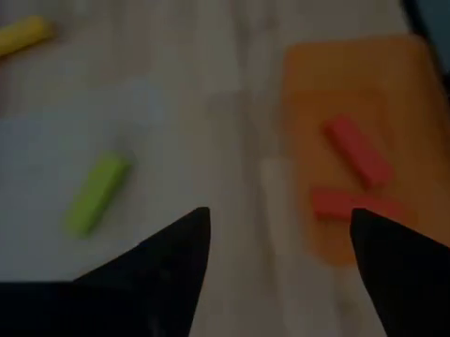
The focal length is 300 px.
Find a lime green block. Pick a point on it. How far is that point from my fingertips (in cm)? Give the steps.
Where the fingertips would meet: pixel (283, 224), depth ≈ 11.0 cm
Lime green block: pixel (97, 193), depth ≈ 27.1 cm
Forward = object depth - fingertip depth = 27.1 - 11.0 = 16.1 cm
Right of the fingertips ≈ -15.2 cm
Down from the fingertips ≈ 0.1 cm
Straight-line distance = sqrt(forward^2 + right^2 + down^2) = sqrt(16.1^2 + (-15.2)^2 + 0.1^2) = 22.1 cm
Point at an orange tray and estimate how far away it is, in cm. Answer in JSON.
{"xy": [394, 112], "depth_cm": 30.2}
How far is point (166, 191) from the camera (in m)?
0.285
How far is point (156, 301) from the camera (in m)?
0.063
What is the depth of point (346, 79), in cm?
28.4
